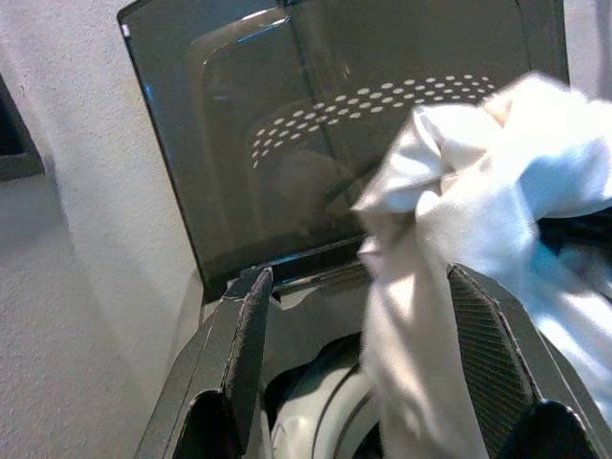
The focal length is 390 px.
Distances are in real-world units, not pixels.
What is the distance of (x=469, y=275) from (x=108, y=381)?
52.0 cm

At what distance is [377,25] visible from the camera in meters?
0.36

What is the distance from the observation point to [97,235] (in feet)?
1.72

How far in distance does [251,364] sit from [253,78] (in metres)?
0.32

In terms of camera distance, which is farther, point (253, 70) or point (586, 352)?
point (253, 70)

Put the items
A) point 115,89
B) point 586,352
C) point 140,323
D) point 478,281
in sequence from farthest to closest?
point 140,323
point 115,89
point 586,352
point 478,281

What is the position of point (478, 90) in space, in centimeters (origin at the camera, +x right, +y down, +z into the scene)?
(18.2, -14.1, 39.9)

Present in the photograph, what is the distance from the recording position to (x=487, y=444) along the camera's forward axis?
0.272 ft

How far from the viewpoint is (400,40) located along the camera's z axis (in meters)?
0.37

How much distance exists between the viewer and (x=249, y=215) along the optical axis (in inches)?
15.25

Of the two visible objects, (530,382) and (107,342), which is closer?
(530,382)

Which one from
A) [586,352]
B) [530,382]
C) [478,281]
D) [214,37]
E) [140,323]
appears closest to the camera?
[530,382]

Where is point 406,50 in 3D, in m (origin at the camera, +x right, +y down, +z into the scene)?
(0.101, -0.173, 0.377)

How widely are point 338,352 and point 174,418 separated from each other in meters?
0.41

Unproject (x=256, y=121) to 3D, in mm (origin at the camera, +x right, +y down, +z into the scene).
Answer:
(-47, -100, 370)

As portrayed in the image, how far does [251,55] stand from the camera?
0.35m

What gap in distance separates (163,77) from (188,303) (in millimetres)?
210

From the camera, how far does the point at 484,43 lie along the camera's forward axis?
388 mm

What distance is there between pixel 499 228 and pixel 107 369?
1.733 ft

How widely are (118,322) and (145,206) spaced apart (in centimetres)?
17.8

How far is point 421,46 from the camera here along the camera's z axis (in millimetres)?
379

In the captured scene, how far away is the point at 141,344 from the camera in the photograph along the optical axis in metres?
0.57

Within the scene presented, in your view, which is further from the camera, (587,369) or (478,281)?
(587,369)
